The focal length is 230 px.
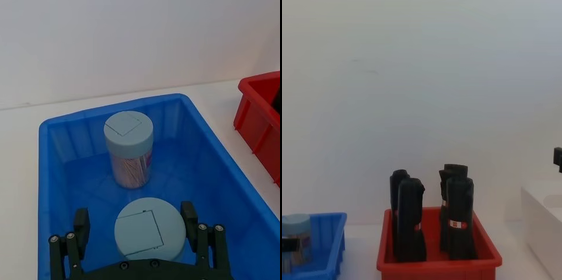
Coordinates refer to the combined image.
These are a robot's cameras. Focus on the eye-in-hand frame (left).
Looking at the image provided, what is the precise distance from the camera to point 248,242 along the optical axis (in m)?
0.202

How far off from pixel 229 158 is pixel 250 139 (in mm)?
119

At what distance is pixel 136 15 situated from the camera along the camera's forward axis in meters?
0.310

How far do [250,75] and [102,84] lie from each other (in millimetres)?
269

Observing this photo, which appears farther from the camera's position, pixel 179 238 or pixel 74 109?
pixel 74 109

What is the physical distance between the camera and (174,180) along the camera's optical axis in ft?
0.915

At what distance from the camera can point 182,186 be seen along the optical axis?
0.897 ft

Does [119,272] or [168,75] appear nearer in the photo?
[119,272]

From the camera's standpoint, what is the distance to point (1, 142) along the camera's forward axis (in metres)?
0.318

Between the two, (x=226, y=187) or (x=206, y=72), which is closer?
(x=226, y=187)

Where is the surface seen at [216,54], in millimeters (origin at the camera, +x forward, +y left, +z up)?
(382, -126, 140)

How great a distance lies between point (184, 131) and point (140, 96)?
0.142 meters

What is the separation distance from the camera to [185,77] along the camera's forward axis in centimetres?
40.5

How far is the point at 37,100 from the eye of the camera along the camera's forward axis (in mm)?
371

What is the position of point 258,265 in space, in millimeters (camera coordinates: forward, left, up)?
(194, -97, -103)

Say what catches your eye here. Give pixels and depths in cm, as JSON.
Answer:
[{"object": "cotton swabs", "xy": [148, 239], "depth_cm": 15.8}]

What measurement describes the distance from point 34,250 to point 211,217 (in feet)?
0.613

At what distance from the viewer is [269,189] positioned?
0.278 meters
